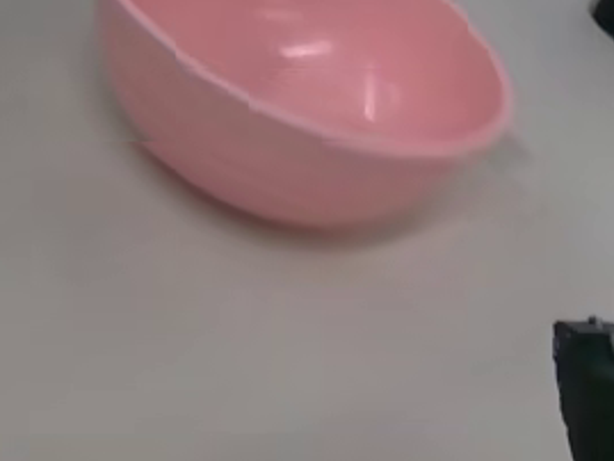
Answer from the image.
Input: Range to the spot at (359, 106), in cm?
Output: 34.8 cm
Input: Range to the spot at (261, 256), in cm?
Output: 26.7 cm
Input: Range to the spot at (37, 151), in cm?
Output: 25.6 cm
Input: Range to the spot at (599, 389), in cm?
Output: 9.4 cm
Input: Range to the spot at (564, 348), in cm?
Output: 10.5 cm
